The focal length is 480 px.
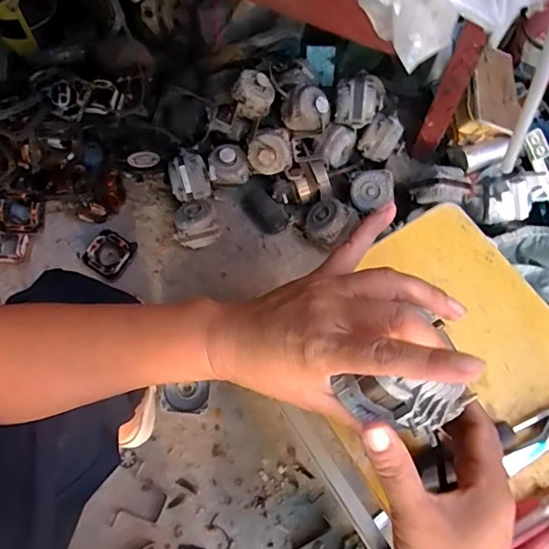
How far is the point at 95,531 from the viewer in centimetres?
76.0

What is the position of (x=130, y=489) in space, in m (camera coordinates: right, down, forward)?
(-0.235, 0.351, 0.791)

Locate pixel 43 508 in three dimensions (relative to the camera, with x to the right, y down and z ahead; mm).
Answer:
(-193, 194, 403)

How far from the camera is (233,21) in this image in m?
1.033

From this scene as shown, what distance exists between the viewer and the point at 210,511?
2.589 ft

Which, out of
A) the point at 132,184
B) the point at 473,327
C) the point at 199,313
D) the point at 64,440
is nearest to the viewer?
the point at 199,313

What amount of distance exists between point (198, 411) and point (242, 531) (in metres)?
0.199

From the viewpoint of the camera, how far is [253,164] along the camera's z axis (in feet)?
3.084

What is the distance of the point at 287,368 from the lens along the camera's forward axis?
29.3cm

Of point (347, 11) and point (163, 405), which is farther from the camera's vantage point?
point (163, 405)

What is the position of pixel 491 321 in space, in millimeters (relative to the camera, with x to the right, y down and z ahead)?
(201, 44, 454)

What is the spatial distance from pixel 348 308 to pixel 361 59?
937 mm

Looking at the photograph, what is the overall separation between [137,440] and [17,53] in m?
0.899

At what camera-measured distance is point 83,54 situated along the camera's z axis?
1.047 meters

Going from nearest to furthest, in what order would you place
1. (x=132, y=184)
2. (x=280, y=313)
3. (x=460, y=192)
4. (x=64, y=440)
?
(x=280, y=313), (x=64, y=440), (x=460, y=192), (x=132, y=184)

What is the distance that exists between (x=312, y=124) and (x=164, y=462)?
2.176 ft

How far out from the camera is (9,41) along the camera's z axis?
1063 millimetres

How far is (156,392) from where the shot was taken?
0.845 meters

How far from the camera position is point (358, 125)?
3.004ft

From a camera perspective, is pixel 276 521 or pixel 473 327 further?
pixel 276 521

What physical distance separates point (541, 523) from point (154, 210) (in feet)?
2.671

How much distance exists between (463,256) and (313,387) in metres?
0.255

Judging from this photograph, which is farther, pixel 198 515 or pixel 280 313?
pixel 198 515
